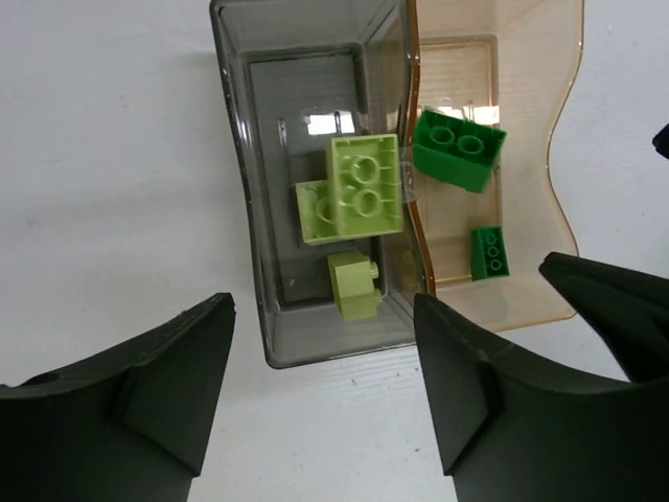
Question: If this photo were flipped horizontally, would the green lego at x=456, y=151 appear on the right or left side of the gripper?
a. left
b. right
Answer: a. left

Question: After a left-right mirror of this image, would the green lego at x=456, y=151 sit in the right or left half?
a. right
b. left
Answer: b. left

